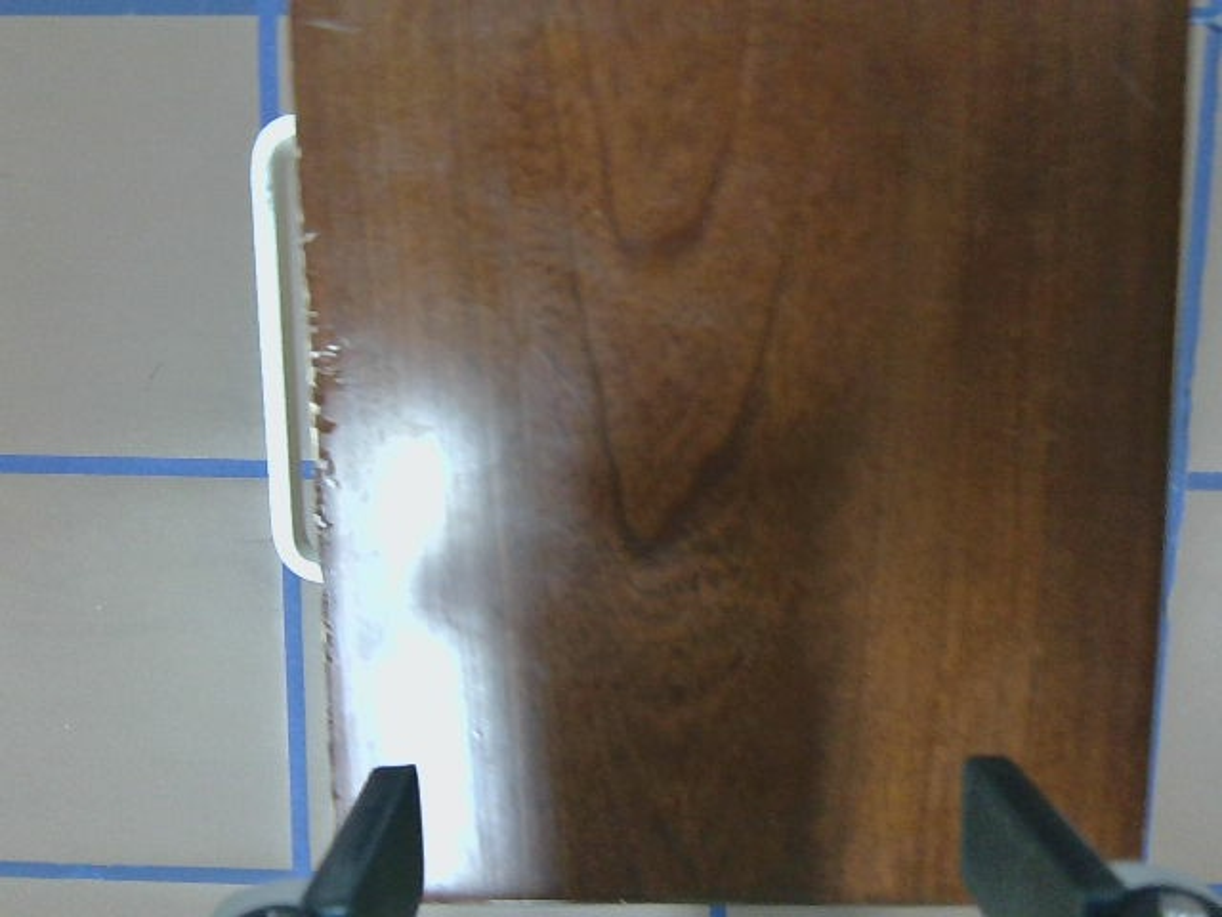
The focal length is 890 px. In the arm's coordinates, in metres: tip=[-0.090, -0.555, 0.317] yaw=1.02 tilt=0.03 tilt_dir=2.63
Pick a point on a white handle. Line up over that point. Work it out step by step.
White handle: at (273, 157)
Spot straight below the gripper: (660, 620)
Error right in the picture: about -0.129 m
Error up in the picture: about 0.153 m
Picture right, in the arm's axes = (cos(yaw), sin(yaw)) = (cos(1.02), sin(1.02)) = (0.523, 0.852)
Picture up, in the arm's axes = (-sin(yaw), cos(yaw)) = (-0.852, 0.523)
Move = error right * picture right + error up * picture up = -0.129 * (0.523, 0.852) + 0.153 * (-0.852, 0.523) = (-0.198, -0.030) m
Target = tip + move = (-0.090, -0.555) + (-0.198, -0.030) = (-0.288, -0.585) m
Distance to move = sqrt((-0.198)^2 + (-0.030)^2) = 0.200 m
Lined up before the move (within 0.02 m)? 0.200 >= 0.02, so no
